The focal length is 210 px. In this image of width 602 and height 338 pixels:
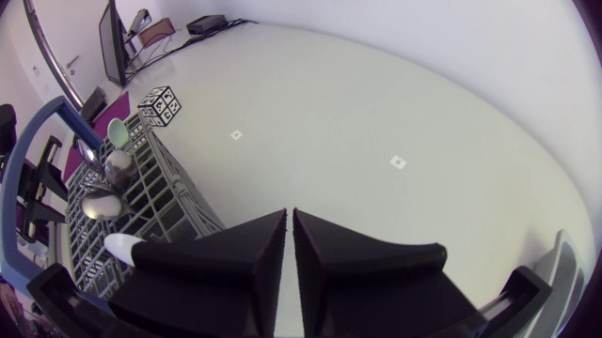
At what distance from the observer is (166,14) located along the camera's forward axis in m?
1.49

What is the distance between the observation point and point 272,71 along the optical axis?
1.375 feet

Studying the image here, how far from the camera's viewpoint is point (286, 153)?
282mm

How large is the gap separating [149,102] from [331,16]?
1.579ft

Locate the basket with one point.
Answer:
[150, 203]

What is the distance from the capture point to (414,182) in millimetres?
223

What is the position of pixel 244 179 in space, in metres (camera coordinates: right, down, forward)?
(-0.061, 0.028, 0.267)

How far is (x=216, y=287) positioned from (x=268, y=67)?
459 mm

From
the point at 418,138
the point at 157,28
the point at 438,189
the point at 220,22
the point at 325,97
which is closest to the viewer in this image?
the point at 438,189

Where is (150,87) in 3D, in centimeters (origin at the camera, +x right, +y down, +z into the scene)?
(-44.7, -22.2, 53.8)

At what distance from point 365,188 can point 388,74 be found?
25.0 centimetres

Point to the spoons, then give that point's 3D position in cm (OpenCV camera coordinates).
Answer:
(112, 174), at (-15.0, 1.3, 13.1)

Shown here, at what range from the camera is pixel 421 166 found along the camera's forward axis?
233 millimetres

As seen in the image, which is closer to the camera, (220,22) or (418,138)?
(418,138)

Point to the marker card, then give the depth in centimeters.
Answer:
(398,162), 24.3 centimeters

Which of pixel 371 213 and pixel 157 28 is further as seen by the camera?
pixel 157 28

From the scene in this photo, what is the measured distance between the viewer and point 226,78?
0.44m

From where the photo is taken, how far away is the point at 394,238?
0.628 ft

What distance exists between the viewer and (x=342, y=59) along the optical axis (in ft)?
1.34

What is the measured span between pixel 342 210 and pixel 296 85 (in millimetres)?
245

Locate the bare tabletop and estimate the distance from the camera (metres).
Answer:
[376,103], 0.311 metres
